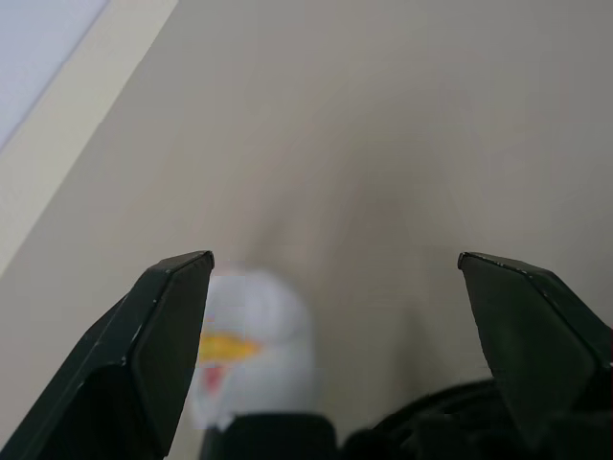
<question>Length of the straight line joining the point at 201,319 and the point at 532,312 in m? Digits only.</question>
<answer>0.071</answer>
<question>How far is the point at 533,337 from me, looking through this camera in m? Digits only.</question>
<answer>0.071</answer>
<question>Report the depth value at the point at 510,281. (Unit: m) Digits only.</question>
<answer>0.079</answer>
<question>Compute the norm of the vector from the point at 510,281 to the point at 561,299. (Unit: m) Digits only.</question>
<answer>0.011</answer>
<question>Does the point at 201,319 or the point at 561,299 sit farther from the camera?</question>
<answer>point at 201,319</answer>
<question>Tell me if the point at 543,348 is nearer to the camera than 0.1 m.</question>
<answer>yes</answer>
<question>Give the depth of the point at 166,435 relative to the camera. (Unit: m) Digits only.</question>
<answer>0.068</answer>
